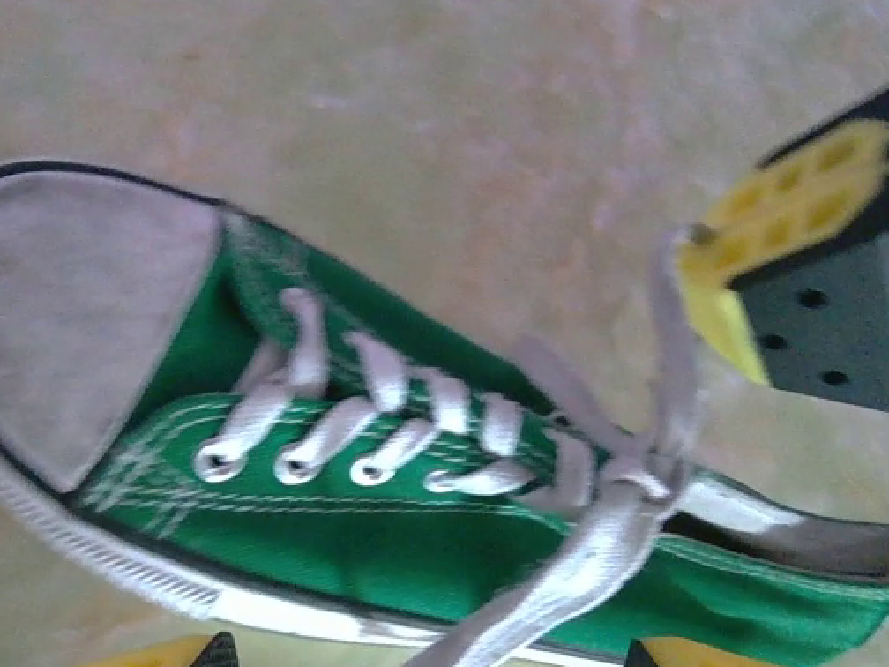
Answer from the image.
Measured sideways from the fingers, the position of the green canvas shoe is 10 mm left.
The green canvas shoe appears at a camera distance of 161 mm.
